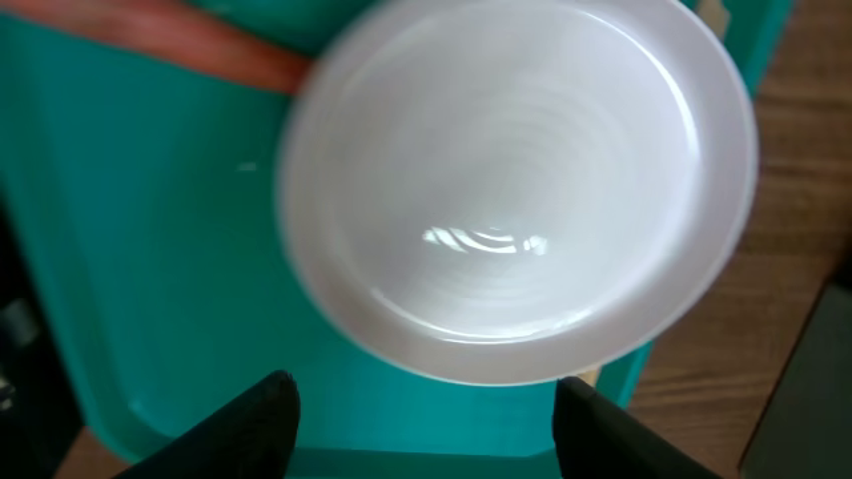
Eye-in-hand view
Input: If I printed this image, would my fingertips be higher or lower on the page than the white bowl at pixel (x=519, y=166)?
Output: lower
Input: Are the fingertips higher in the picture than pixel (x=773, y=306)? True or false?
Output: false
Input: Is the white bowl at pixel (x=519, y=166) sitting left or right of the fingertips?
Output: right
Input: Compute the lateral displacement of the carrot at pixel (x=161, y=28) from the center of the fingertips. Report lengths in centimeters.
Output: 9.1 centimeters to the left
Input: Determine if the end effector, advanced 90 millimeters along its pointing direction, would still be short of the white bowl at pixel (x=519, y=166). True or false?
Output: true
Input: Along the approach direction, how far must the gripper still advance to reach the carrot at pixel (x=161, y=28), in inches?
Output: 3.7 inches
